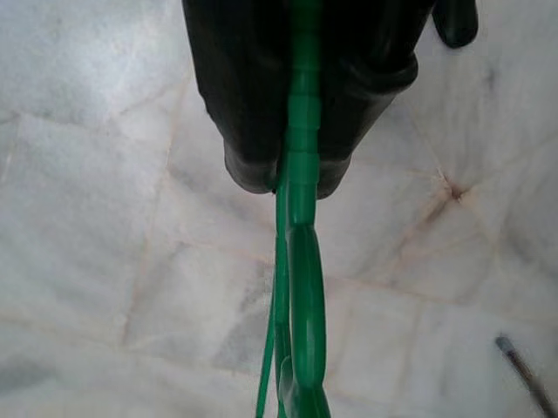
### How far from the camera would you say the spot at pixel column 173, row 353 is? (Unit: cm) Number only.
66.9

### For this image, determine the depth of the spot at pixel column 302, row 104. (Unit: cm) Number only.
6.0

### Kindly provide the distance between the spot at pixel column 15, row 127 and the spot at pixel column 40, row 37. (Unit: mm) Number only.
165

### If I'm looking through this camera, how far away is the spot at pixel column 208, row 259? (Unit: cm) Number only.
63.7

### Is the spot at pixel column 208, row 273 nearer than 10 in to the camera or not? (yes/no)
no

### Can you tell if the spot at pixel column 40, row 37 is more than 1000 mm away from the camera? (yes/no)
no

